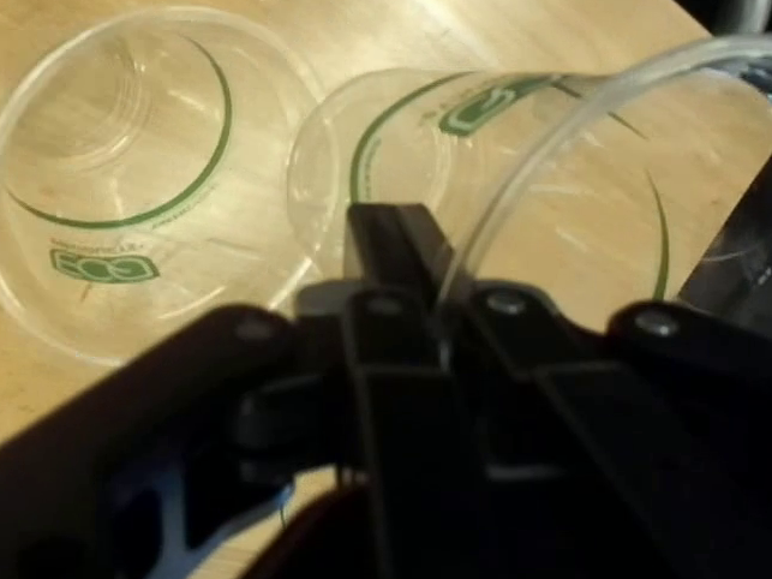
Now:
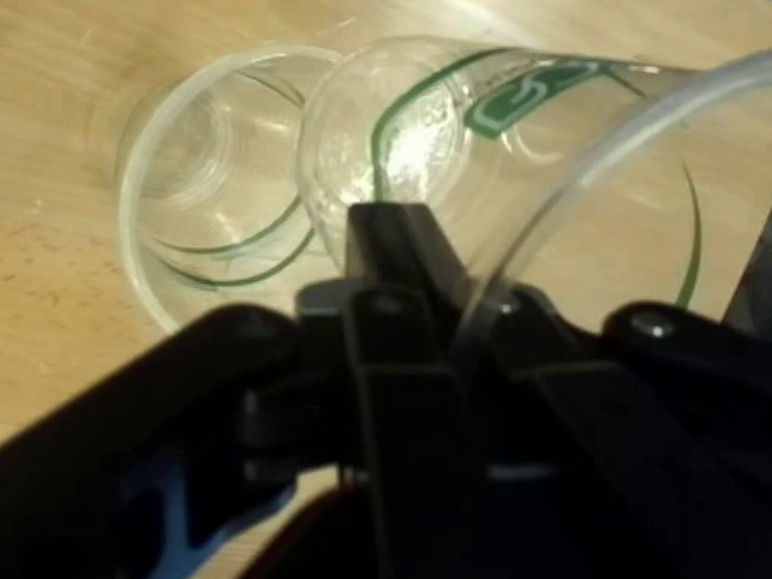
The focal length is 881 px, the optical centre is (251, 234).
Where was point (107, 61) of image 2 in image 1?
out of view
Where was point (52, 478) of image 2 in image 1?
on the gripper
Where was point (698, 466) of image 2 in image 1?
on the gripper
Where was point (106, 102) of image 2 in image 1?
[2, 30]
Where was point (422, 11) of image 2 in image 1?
out of view
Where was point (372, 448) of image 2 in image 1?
on the gripper
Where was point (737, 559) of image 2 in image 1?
on the gripper
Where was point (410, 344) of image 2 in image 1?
on the gripper
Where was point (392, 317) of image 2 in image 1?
on the gripper
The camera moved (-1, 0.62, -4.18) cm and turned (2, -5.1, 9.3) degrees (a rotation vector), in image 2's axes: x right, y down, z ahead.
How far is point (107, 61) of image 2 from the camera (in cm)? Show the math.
Same point in image 1: out of view, so can't triangulate
Depth by eye ≈ 36.5 cm
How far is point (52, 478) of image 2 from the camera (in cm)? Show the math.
Same point in image 1: it moves with the camera, so can't triangulate
Depth by eye ≈ 9.1 cm
